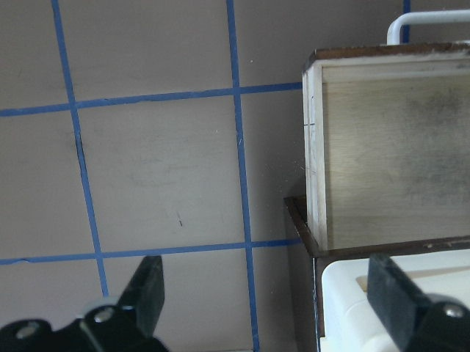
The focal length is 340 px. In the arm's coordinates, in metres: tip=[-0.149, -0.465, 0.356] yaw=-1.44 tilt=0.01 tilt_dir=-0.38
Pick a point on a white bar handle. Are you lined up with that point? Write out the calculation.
White bar handle: at (454, 16)
Where the gripper would land: (252, 154)
Offset right in the image ≈ 0.202 m
Offset up in the image ≈ 0.155 m
Image right, in the arm's axes = (cos(yaw), sin(yaw)) = (cos(-1.44), sin(-1.44)) = (0.130, -0.991)
Image up, in the arm's axes = (-sin(yaw), cos(yaw)) = (0.991, 0.130)
Move = offset right * image right + offset up * image up = 0.202 * (0.130, -0.991) + 0.155 * (0.991, 0.130) = (0.180, -0.180) m
Target = tip + move = (-0.149, -0.465) + (0.180, -0.180) = (0.031, -0.645) m
Length of the move = sqrt(0.180^2 + (-0.180)^2) = 0.255 m
Lined up (within 0.02 m)? 0.255 >= 0.02, so no
